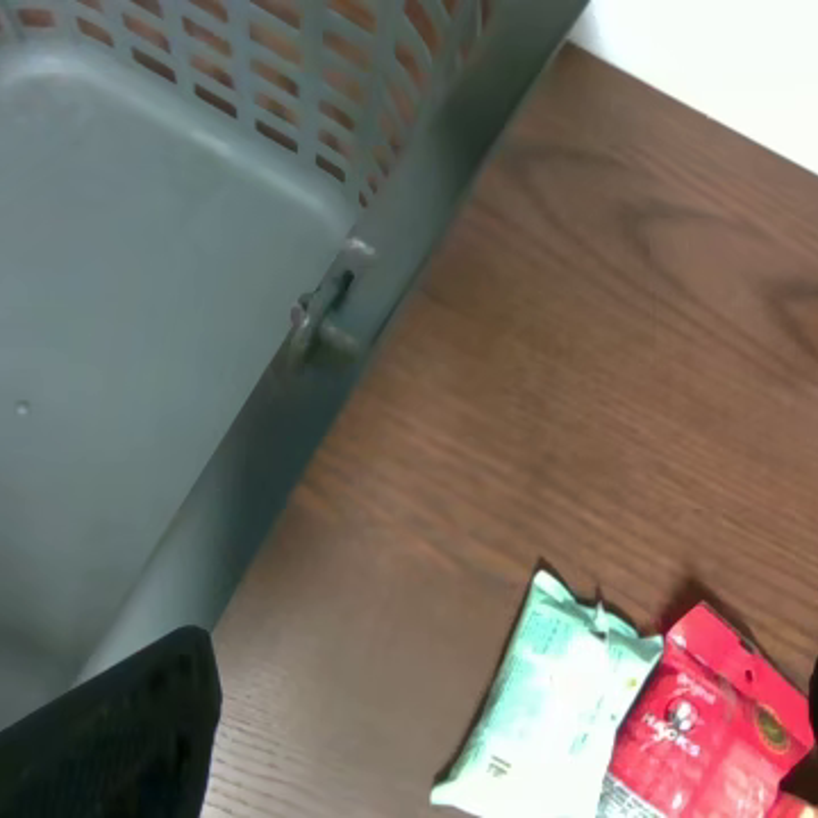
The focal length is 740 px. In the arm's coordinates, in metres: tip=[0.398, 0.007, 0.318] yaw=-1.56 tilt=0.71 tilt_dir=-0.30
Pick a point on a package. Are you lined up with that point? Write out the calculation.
Package: at (578, 662)
Where the gripper would land if it went straight down: (356, 592)
Gap right in the picture ≈ 0.119 m
Gap up in the picture ≈ -0.036 m
Picture right, in the arm's axes = (cos(yaw), sin(yaw)) = (cos(-1.56), sin(-1.56)) = (0.011, -1.000)
Picture up, in the arm's axes = (-sin(yaw), cos(yaw)) = (1.000, 0.011)
Move = gap right × picture right + gap up × picture up = 0.119 × (0.011, -1.000) + (-0.036) × (1.000, 0.011) = (-0.035, -0.119) m
Target = tip + move = (0.398, 0.007) + (-0.035, -0.119) = (0.363, -0.112) m
Distance to move = √((-0.035)² + (-0.119)²) = 0.124 m
Lined up (within 0.02 m)? 0.124 ≥ 0.02, so no
